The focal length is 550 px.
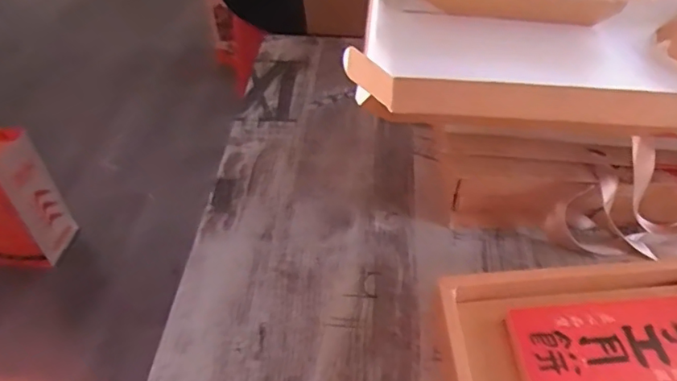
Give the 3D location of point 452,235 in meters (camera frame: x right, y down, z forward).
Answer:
(0.122, 0.048, 0.579)

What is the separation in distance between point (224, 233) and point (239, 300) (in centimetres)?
8.7

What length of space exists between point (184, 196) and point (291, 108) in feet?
3.268

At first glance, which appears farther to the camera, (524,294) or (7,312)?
(7,312)

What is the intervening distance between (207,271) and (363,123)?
10.88 inches

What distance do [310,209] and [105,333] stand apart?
1.286 meters

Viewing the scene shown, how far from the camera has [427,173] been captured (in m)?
0.655

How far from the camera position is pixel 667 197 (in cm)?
57.2

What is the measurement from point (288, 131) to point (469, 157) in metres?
0.256

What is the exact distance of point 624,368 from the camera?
1.348 ft

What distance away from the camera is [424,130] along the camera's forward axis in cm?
70.5

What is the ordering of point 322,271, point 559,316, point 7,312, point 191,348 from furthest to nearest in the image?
point 7,312, point 322,271, point 191,348, point 559,316

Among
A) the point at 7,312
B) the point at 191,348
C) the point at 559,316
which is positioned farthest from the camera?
the point at 7,312

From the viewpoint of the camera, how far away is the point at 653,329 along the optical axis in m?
0.432

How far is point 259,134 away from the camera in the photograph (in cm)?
71.6

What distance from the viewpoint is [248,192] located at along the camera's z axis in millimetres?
640

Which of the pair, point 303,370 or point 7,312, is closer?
point 303,370

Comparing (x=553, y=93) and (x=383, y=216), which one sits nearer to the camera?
(x=553, y=93)

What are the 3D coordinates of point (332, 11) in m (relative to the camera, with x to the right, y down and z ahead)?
(-0.008, -0.309, 0.940)

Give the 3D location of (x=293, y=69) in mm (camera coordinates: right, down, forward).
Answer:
(-65, -180, 818)

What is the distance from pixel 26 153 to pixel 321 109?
3.122ft

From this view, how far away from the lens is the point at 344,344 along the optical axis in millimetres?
498

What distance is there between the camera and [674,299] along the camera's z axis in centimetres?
45.3
